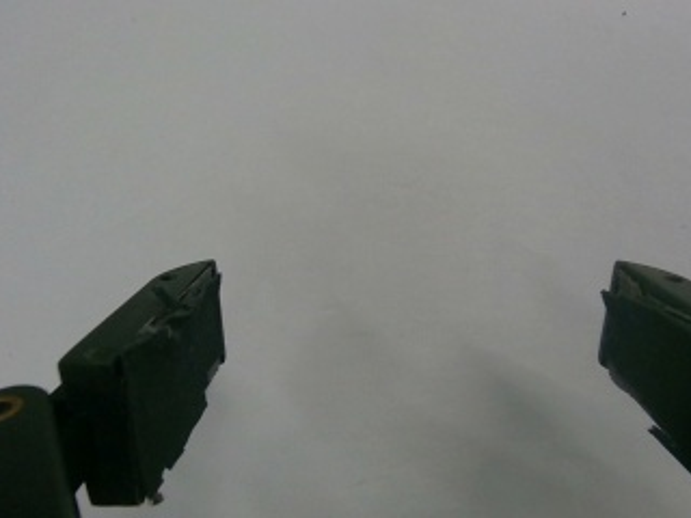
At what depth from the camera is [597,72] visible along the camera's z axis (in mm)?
185

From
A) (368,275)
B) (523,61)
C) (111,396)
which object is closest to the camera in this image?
(111,396)

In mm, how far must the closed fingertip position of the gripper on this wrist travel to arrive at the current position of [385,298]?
26

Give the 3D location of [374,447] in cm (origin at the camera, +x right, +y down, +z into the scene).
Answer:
(0.7, 4.7, 11.7)

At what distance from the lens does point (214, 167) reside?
0.162 meters

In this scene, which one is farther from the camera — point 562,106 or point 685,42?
point 685,42

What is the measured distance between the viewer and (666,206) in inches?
5.98

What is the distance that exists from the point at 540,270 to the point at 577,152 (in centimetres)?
5.3

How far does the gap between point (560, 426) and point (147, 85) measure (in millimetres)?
184

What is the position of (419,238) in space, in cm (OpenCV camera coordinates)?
(2.4, -0.6, 14.7)

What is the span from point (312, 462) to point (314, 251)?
6.0 centimetres

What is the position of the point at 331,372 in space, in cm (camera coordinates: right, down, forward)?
(-0.4, 3.0, 12.7)

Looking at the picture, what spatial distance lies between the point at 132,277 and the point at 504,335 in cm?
10.9

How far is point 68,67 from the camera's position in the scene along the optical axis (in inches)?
7.46

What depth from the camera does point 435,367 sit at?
12.7 centimetres

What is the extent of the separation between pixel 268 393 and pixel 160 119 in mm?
110

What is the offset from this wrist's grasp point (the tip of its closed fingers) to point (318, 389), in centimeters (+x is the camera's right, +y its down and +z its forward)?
(-2.2, 2.8, 1.3)

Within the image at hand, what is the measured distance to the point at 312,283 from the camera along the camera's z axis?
5.49 inches

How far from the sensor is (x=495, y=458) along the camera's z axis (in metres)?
0.115

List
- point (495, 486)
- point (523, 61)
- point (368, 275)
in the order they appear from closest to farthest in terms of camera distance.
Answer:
point (495, 486) → point (368, 275) → point (523, 61)

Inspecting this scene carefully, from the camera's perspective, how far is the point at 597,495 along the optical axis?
11.1 cm

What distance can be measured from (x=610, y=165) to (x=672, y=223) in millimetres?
29

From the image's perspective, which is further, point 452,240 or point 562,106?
point 562,106

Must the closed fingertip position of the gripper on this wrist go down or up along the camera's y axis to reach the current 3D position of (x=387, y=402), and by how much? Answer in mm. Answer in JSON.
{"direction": "down", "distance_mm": 31}

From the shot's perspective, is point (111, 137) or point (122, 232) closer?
point (122, 232)

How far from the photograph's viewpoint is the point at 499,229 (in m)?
0.148

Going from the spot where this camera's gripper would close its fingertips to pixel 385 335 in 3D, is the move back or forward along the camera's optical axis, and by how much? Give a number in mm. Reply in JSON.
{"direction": "forward", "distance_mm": 20}
